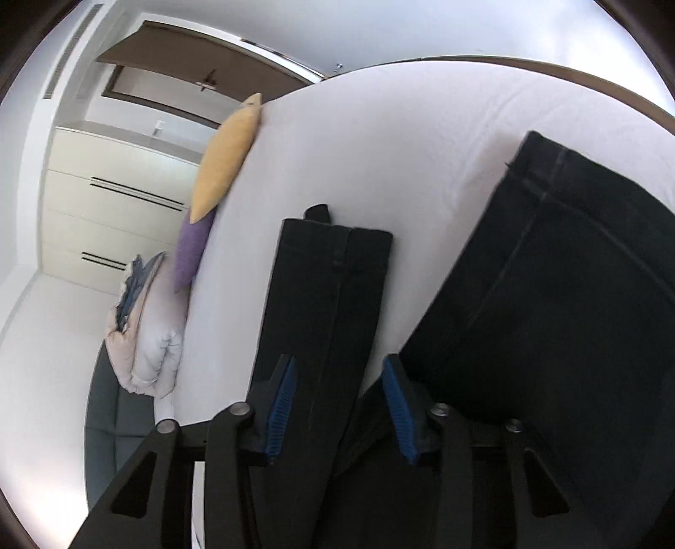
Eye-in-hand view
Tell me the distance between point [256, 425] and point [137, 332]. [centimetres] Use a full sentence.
From point [256, 425] to point [137, 332] it is 115.1 cm.
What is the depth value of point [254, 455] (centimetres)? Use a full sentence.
Measured from the camera, point [254, 455] is 6.4 cm away.
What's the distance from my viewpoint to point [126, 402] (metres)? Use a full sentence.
In camera coordinates, point [126, 402] has a depth of 1.164 m.
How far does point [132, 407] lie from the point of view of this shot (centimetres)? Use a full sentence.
The depth of point [132, 407] is 116.6 cm.
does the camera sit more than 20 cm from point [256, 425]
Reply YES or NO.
NO.
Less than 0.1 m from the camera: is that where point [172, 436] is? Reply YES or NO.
YES.
